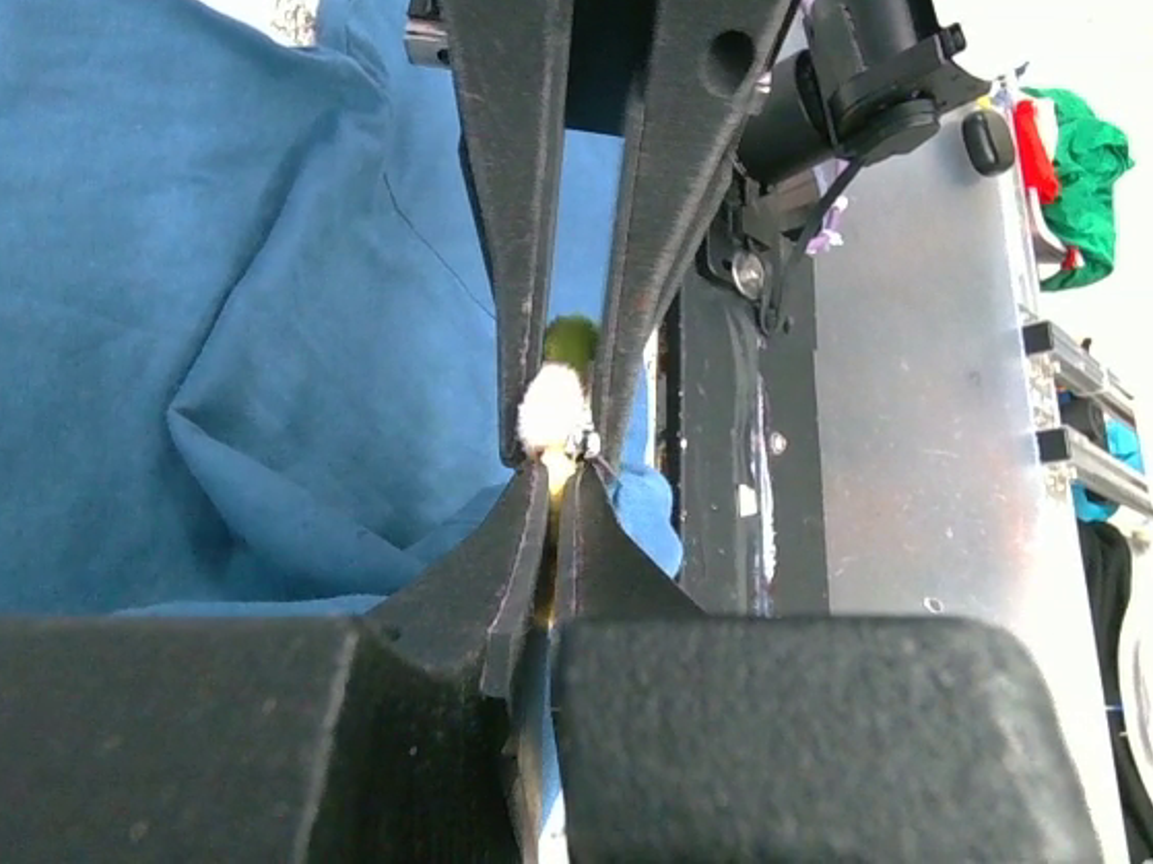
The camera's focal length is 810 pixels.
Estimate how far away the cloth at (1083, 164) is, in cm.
107.6
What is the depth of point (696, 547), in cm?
39.4
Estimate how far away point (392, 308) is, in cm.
29.7
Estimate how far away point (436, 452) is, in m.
0.298
